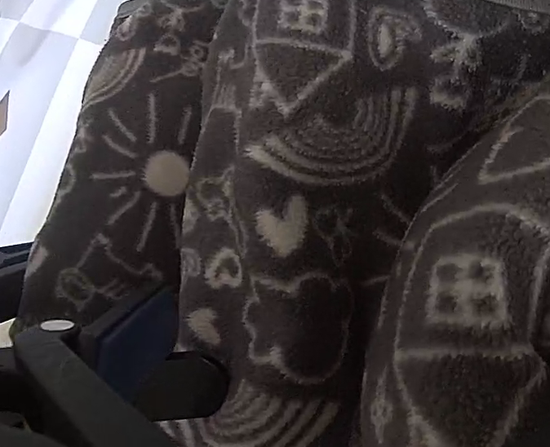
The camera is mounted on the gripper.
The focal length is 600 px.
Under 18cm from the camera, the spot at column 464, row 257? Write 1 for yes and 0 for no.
1
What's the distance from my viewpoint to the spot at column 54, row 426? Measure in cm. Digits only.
7.7
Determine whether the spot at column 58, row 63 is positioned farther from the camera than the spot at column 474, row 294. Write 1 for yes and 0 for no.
1
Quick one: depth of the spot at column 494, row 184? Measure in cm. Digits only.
9.1
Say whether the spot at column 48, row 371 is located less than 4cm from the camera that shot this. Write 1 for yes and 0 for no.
0
